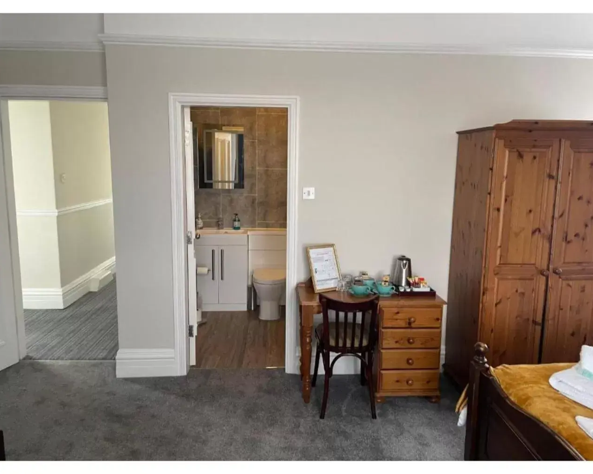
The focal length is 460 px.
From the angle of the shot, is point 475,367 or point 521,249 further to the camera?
point 521,249

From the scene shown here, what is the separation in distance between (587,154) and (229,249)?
10.6 ft

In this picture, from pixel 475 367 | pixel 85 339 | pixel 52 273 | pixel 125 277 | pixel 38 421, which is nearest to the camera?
pixel 475 367

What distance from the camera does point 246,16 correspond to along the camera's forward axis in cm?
319

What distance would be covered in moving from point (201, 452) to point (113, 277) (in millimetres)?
4173

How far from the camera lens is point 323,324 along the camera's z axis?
9.66ft

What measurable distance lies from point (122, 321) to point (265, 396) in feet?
3.89

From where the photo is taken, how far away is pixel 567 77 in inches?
131

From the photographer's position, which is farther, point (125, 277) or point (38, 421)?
point (125, 277)

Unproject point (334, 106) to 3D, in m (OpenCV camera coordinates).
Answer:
(0.27, -0.93, 3.25)

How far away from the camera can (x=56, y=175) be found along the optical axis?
4.83 m

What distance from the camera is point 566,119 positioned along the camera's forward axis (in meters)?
3.38

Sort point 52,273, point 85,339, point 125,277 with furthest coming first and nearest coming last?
point 52,273 → point 85,339 → point 125,277

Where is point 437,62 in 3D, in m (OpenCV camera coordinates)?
(1.00, -1.23, 3.25)

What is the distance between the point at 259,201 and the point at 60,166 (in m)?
2.15

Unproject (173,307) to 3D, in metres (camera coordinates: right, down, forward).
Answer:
(-0.90, 0.52, 3.39)

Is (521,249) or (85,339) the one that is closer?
(521,249)

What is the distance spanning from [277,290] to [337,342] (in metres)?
1.79

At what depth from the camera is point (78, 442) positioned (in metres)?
2.62

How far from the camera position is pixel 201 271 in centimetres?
465

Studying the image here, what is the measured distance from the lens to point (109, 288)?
5.76m

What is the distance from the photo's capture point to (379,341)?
300 cm

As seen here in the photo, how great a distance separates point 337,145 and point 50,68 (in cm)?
211
